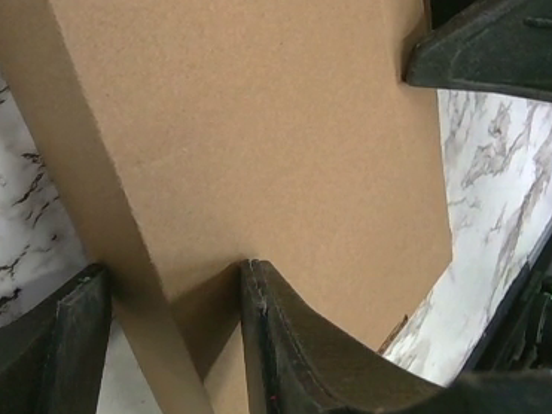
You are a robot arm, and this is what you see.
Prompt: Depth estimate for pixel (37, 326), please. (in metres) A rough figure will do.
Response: Approx. 0.09 metres.

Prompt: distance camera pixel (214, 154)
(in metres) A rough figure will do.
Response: Approx. 0.13 metres.

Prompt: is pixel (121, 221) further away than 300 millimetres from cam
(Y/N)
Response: N.

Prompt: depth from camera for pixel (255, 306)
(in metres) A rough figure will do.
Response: Approx. 0.11 metres.

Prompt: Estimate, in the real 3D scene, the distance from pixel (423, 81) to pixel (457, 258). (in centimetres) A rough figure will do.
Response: Approx. 17 centimetres.

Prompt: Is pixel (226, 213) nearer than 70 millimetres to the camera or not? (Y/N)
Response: N.

